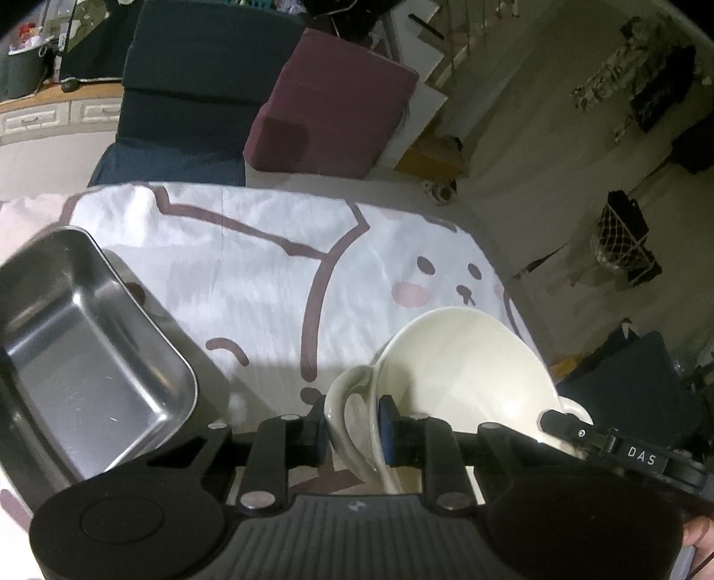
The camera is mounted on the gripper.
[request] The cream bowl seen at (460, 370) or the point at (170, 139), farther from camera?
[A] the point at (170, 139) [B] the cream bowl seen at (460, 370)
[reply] [A]
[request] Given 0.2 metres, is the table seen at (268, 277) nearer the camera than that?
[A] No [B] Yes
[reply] [A]
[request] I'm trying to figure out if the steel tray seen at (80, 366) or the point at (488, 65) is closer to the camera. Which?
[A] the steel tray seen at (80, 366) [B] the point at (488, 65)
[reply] [A]
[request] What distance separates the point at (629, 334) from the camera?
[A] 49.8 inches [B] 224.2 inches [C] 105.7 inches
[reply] [A]
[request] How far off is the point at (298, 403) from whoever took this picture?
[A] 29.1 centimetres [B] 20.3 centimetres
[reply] [B]
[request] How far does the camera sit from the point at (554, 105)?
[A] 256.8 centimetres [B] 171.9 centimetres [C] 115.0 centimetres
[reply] [B]
